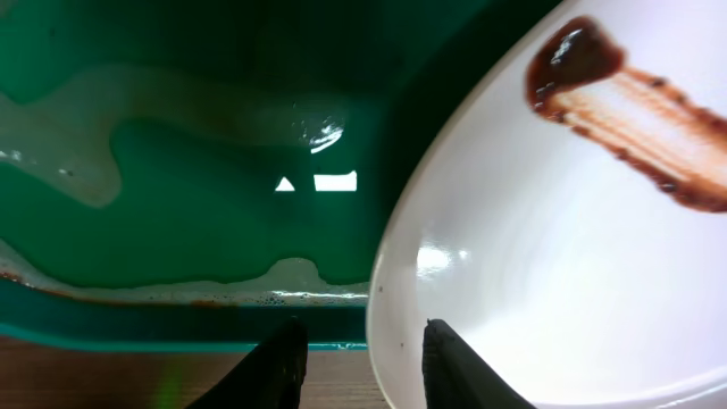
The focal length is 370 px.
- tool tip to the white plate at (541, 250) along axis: 3cm
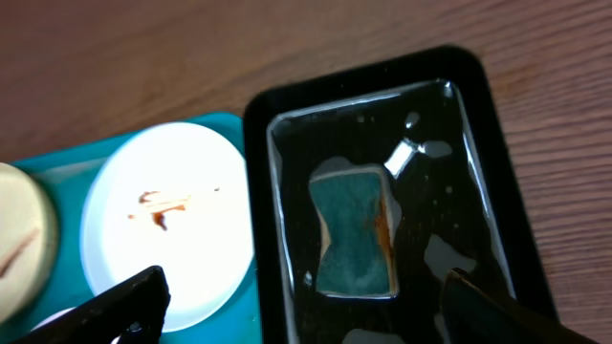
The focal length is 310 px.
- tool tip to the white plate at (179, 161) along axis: 21cm
